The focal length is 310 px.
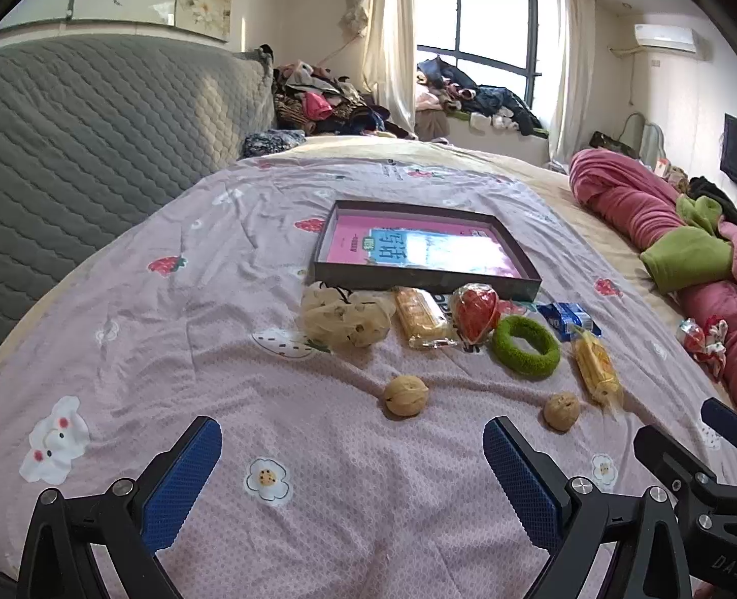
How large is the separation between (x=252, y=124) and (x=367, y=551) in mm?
1532

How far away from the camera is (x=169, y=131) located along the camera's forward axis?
0.684m

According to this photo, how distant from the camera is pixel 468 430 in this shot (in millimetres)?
219

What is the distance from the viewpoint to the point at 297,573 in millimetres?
128

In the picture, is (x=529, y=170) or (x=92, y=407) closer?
(x=92, y=407)

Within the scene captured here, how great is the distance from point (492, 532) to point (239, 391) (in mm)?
223

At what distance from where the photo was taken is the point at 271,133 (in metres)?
1.307

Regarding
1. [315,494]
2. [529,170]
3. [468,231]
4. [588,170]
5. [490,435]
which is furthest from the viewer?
[529,170]

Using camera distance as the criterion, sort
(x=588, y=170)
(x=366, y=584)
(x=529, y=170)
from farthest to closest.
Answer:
(x=529, y=170) > (x=588, y=170) > (x=366, y=584)

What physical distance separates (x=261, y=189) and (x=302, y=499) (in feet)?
2.200

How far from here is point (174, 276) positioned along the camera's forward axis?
0.375m

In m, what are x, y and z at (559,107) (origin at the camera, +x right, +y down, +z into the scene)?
(1.795, -1.848, 2.138)

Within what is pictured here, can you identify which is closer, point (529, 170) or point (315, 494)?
point (315, 494)

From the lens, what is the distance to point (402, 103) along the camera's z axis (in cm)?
222.9

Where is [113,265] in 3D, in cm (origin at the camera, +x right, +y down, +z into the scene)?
(-41.0, -6.7, 38.3)

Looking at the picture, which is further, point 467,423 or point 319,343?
point 319,343

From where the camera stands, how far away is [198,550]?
0.127 m

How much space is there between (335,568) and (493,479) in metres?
0.122

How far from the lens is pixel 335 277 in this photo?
382 millimetres

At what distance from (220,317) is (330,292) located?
13.3 cm

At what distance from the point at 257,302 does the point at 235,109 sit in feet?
3.884

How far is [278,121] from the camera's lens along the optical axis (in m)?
1.592

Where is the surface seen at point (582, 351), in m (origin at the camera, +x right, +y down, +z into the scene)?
(0.226, 0.048, 0.271)
